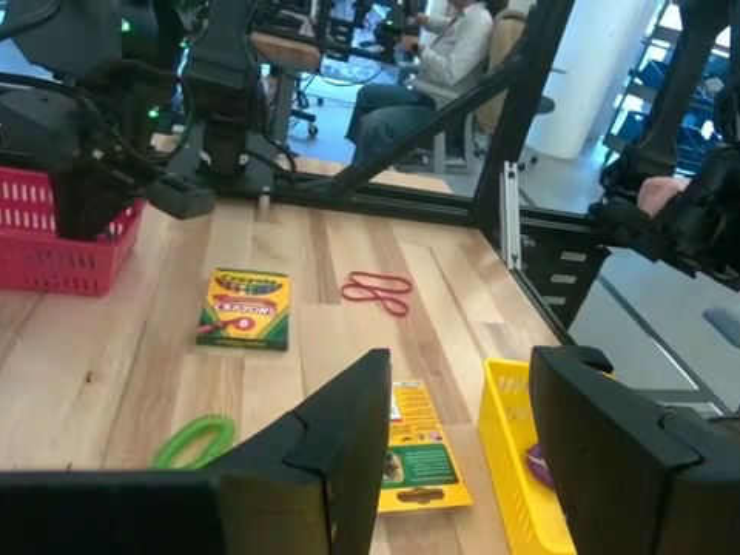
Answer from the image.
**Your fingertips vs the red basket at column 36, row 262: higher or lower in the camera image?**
lower

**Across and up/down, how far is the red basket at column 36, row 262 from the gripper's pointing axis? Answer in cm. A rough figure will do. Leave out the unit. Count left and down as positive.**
31, 6

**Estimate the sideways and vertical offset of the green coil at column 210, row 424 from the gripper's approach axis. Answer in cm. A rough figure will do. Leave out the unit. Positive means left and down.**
15, 15

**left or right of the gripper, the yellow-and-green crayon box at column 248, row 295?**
left

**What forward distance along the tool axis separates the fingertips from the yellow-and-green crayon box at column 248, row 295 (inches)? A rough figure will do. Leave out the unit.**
13

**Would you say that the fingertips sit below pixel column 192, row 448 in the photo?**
no

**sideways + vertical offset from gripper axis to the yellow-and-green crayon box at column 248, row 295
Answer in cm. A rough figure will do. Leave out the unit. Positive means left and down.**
17, 11

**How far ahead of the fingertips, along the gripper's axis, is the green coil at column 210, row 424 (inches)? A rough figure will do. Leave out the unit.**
7

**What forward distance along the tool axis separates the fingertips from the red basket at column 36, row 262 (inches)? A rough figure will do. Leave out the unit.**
10

